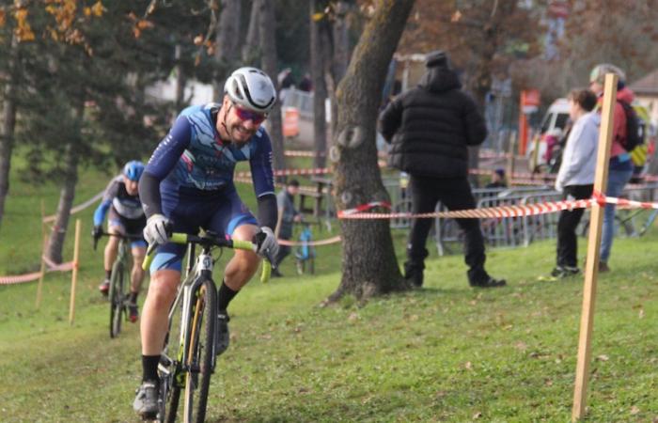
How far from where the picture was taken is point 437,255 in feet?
74.9

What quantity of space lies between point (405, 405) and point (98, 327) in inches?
323

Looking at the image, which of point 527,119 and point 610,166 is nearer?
point 610,166

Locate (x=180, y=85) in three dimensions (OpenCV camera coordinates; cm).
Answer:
(-343, -293, 3028)

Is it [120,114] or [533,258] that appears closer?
[533,258]

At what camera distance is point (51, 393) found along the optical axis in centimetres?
1060

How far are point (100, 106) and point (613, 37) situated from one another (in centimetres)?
1579

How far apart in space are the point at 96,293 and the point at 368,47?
957 centimetres

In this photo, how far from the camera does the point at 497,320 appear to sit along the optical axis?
10867 mm

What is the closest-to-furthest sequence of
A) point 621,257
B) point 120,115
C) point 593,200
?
point 593,200, point 621,257, point 120,115

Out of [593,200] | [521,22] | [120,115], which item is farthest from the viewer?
[521,22]

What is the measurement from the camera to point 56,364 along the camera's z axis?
41.1 feet

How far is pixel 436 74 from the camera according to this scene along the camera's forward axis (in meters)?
12.8

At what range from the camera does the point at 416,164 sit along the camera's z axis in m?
12.8

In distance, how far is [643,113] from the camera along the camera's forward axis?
113 ft

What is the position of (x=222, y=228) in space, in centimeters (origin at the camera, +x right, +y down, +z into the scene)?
(-64, 10, 778)

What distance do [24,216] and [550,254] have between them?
1931cm

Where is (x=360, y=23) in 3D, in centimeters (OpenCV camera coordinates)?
(85, -510, 3534)

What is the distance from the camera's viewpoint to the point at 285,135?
176ft

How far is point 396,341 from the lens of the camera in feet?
34.2

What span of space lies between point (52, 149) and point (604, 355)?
17.0 m

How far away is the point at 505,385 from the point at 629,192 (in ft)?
52.2

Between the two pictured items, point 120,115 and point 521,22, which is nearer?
point 120,115
